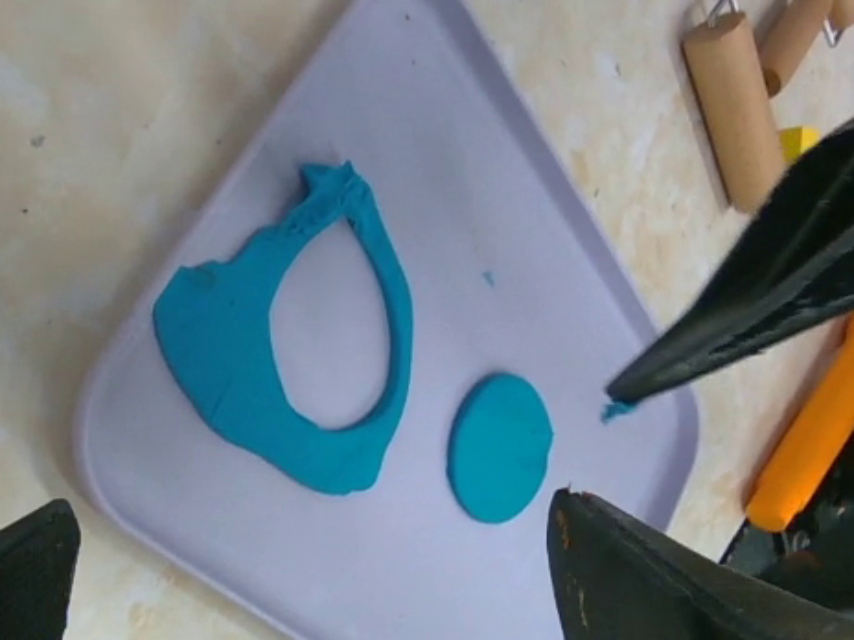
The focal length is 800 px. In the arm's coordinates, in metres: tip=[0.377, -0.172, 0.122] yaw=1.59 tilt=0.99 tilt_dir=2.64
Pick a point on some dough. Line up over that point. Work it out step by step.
Dough: pixel (216, 300)
Going straight down, the gripper lands at: (107, 461)
Gap right in the image ≈ 0.034 m
Gap up in the image ≈ 0.048 m
Image right, in the arm's axes = (cos(yaw), sin(yaw)) = (cos(1.59), sin(1.59)) = (-0.019, 1.000)
Image up, in the arm's axes = (-sin(yaw), cos(yaw)) = (-1.000, -0.019)
Move = gap right × image right + gap up × image up = 0.034 × (-0.019, 1.000) + 0.048 × (-1.000, -0.019) = (-0.049, 0.033) m
New position = tip + move = (0.377, -0.172) + (-0.049, 0.033) = (0.328, -0.139) m
Distance to move = √((-0.049)² + 0.033²) = 0.059 m
Lined up before the move (within 0.02 m)? 0.059 ≥ 0.02, so no
